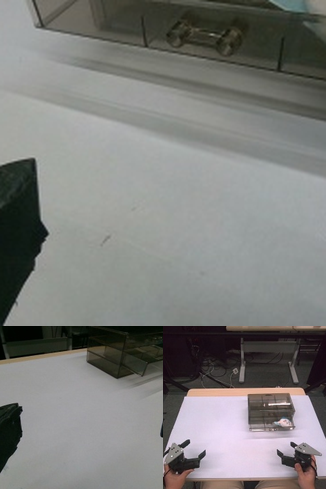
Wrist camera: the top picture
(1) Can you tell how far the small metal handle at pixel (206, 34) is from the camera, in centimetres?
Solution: 18.1cm
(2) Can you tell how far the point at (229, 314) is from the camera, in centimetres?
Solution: 13.7cm
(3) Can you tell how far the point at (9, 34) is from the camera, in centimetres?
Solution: 30.5cm
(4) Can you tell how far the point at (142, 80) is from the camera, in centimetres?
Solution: 24.4cm
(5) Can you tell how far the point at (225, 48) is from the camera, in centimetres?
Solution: 17.5cm
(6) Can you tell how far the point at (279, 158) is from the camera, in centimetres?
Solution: 18.8cm
